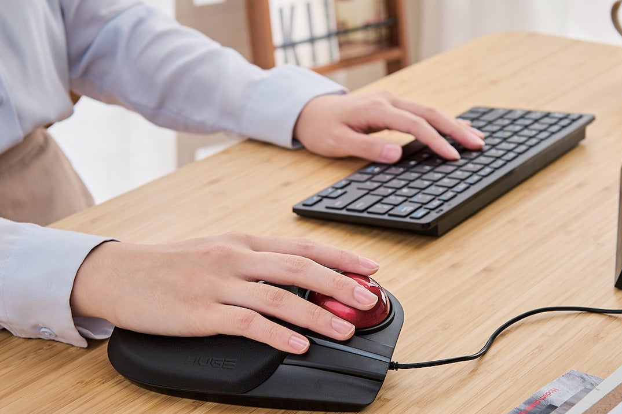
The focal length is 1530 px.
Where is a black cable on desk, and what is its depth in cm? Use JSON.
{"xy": [553, 308], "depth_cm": 102.5}
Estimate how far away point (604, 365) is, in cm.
97.5
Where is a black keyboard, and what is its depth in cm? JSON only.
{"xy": [446, 180], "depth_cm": 118.2}
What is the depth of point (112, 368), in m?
1.00
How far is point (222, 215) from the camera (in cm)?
117.9
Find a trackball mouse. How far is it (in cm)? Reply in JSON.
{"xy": [267, 364], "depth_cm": 95.5}
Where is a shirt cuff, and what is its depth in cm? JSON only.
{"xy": [283, 103], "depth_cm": 130.1}
